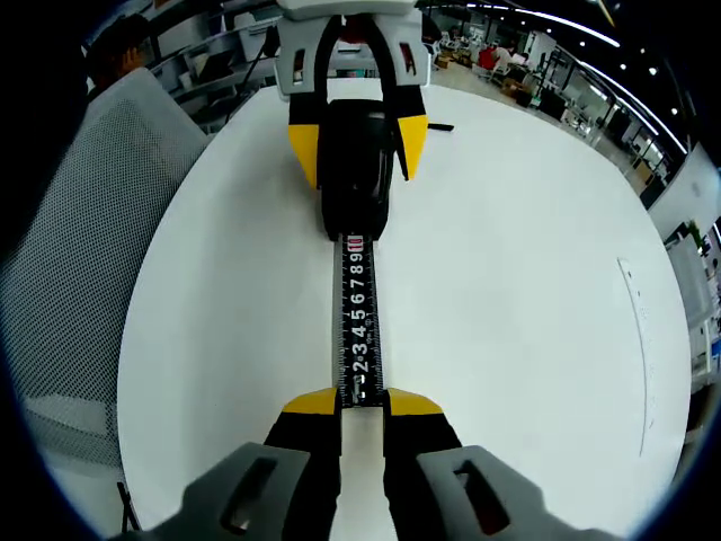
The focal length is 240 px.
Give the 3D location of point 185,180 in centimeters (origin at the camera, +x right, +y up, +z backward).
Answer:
(-21.4, 11.7, -20.8)

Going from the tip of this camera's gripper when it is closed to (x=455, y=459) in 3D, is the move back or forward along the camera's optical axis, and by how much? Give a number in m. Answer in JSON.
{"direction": "back", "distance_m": 0.076}

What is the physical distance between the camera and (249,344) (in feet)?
0.438

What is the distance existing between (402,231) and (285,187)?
11.2 cm

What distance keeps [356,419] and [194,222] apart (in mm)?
212

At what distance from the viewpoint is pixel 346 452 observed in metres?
0.108

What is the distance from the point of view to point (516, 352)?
13.6 cm

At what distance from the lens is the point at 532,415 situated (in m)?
0.115

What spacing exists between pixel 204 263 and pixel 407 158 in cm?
17.1

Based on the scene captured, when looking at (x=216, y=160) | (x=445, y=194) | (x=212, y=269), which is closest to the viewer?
(x=212, y=269)

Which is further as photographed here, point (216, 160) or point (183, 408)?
point (216, 160)

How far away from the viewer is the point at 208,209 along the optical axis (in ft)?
0.606

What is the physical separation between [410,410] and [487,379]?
0.260 ft

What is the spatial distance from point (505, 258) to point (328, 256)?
141mm

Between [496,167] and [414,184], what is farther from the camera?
[496,167]

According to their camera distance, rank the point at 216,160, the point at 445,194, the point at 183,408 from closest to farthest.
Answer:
the point at 183,408, the point at 445,194, the point at 216,160

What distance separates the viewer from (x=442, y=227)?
0.181 metres

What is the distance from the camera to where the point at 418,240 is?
17.4 cm

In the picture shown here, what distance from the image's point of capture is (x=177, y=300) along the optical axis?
143 mm

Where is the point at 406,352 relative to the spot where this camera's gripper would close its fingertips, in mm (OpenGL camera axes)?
(21, 18, -11)

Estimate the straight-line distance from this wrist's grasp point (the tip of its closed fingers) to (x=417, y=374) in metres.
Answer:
0.028

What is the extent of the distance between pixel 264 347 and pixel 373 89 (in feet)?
1.445

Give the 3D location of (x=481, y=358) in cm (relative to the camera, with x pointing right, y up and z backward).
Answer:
(7.6, -5.2, -13.5)

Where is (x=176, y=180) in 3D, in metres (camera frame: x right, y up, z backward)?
(-0.239, 0.125, -0.213)

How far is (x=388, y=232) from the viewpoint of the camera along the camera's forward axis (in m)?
0.176

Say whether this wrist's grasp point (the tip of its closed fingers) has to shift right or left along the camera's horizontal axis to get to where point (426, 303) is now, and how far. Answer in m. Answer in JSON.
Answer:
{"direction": "right", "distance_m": 0.036}
